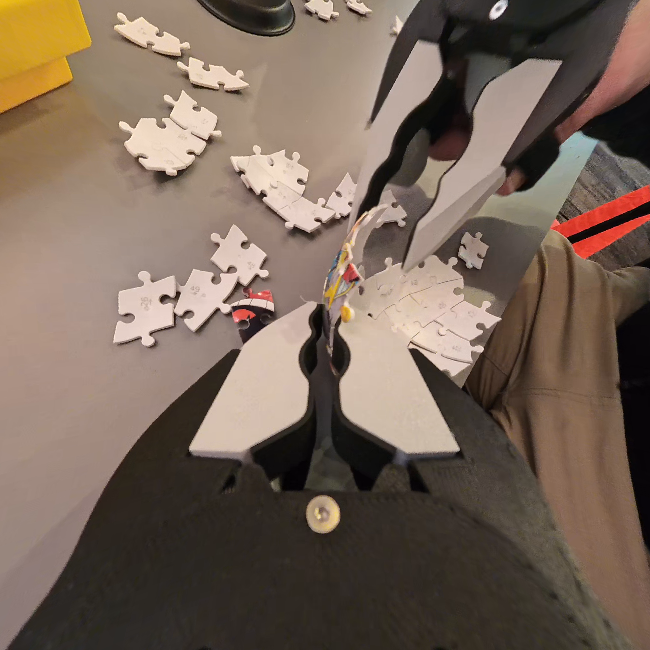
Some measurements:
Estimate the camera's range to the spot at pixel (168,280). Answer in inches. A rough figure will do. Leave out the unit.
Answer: 6
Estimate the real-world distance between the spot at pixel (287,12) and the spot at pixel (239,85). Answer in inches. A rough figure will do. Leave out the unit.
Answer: 4
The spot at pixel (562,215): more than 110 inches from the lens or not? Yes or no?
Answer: no
